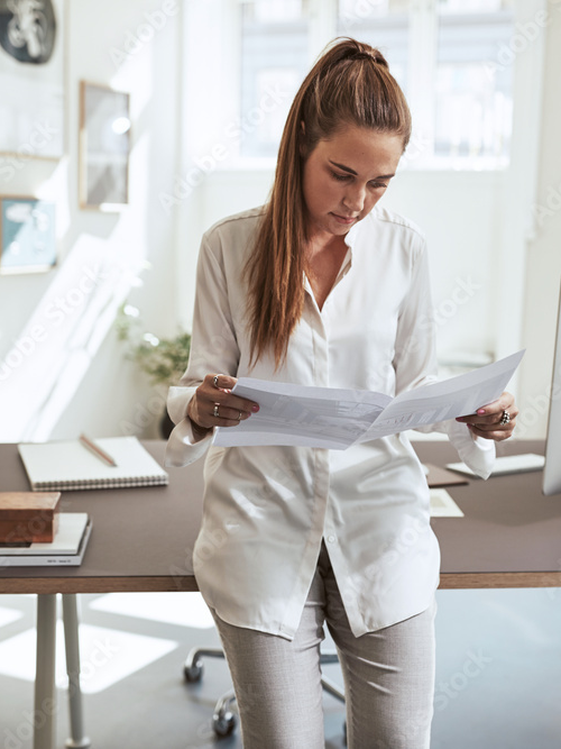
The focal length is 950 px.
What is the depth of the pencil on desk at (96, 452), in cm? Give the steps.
Endpoints: (79, 435), (116, 467)
True span ≈ 10.6 cm
Apparent span = √((116 - 79)² + (467 - 435)²) = 49 px
Depth = focal length · true span / apparent span = 950 · 10.6 / 49 = 205.5 cm
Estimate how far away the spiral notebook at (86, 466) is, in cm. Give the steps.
Endpoints: (24, 468), (155, 460)
True span ≈ 27.4 cm
Apparent span = √((155 - 24)² + (468 - 460)²) = 131 px
Depth = focal length · true span / apparent span = 950 · 27.4 / 131 = 198.7 cm
